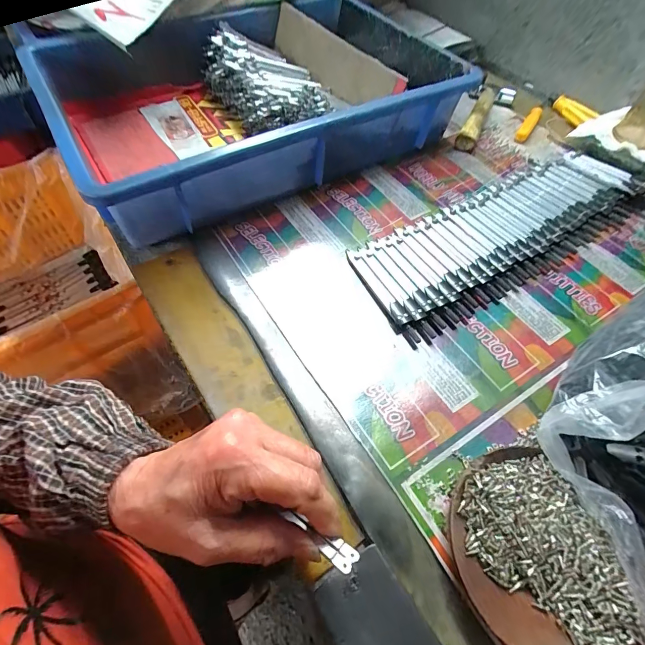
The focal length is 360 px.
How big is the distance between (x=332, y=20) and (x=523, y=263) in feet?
1.51

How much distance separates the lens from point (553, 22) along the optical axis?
1.665ft

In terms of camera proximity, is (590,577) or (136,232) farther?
(136,232)

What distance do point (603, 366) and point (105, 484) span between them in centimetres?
32.0

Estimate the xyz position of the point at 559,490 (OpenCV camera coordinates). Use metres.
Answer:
(0.147, 0.105, 0.231)

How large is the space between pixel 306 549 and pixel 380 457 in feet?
0.29

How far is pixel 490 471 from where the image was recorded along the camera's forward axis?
24.0 cm

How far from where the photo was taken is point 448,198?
0.41 metres

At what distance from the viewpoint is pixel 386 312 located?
318mm

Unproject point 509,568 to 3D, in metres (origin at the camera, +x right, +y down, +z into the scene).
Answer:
(0.109, 0.144, 0.214)

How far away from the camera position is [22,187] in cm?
58.3

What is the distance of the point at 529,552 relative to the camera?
0.21 metres

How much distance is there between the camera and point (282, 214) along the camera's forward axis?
39.2 centimetres

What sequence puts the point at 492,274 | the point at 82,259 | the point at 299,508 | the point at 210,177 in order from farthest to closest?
1. the point at 82,259
2. the point at 492,274
3. the point at 210,177
4. the point at 299,508

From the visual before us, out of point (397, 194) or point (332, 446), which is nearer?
point (332, 446)

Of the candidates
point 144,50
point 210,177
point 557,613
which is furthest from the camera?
point 144,50

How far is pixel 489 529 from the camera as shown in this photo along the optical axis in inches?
8.72

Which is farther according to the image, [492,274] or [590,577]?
[492,274]

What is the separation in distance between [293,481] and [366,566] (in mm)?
89

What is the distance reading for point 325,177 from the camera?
15.96 inches

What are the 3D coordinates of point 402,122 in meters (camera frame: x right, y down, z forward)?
(0.084, -0.214, 0.396)

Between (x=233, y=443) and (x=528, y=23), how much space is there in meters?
0.68

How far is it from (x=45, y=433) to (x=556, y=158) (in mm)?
579
